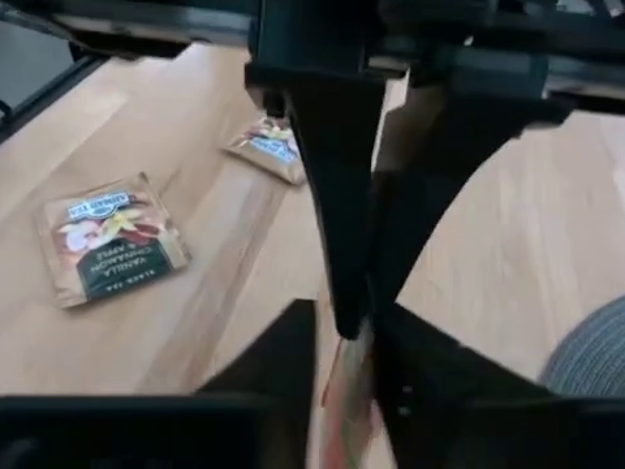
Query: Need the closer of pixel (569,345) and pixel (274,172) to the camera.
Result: pixel (569,345)
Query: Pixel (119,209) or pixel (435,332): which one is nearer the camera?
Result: pixel (435,332)
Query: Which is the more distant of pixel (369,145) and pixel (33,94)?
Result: pixel (33,94)
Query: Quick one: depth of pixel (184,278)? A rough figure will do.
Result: roughly 22 cm
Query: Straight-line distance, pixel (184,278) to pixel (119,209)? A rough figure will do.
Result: roughly 6 cm
